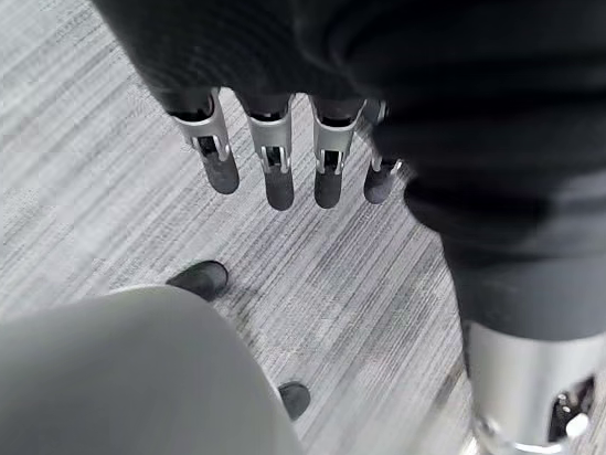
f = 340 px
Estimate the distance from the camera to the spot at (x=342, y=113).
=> About 0.135 m from the camera.
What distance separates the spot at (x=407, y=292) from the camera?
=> About 0.635 m.
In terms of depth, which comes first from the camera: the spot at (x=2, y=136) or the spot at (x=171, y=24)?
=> The spot at (x=171, y=24) is closer.
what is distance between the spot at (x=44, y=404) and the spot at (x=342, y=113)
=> 0.156 m
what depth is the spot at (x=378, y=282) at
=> Its depth is about 0.623 m.
